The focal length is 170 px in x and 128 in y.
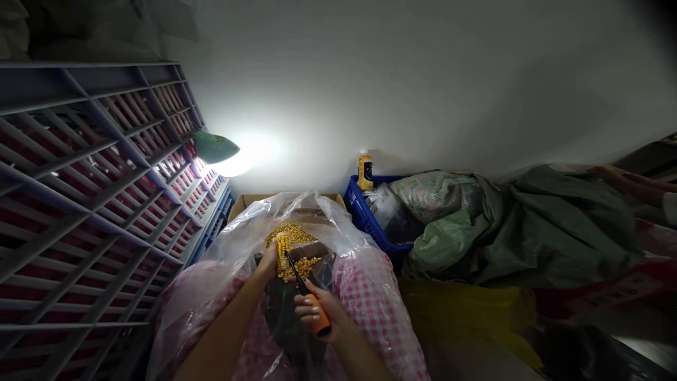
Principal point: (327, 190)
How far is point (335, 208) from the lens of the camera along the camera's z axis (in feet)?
1.675

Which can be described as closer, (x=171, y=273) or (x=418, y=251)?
(x=171, y=273)

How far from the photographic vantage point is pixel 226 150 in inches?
16.15

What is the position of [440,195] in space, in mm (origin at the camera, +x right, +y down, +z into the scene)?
(380, 23, 557)

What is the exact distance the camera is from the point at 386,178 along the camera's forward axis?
0.825m

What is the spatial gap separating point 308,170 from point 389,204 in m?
0.408

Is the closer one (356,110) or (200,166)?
(200,166)

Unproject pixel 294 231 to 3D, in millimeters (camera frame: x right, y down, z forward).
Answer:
(-156, 266, 798)

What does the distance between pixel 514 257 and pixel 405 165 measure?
56.8 centimetres

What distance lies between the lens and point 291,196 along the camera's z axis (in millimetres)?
670

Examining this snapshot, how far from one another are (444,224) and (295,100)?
0.758 m

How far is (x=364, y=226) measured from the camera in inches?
25.42

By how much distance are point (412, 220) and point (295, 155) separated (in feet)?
2.026

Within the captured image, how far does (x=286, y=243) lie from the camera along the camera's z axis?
1.475 feet

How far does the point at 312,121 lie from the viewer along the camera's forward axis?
672mm

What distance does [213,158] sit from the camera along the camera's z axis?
399 mm

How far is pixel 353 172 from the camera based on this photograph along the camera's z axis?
793 mm

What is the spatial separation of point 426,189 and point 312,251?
49.0 centimetres

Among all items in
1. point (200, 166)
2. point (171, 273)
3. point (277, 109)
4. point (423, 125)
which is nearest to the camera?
point (171, 273)

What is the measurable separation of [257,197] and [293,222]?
23.3 centimetres

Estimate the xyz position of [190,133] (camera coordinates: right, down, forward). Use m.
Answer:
(-0.317, -0.173, 0.384)

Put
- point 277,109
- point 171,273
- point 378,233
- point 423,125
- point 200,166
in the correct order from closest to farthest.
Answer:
1. point 171,273
2. point 200,166
3. point 378,233
4. point 277,109
5. point 423,125
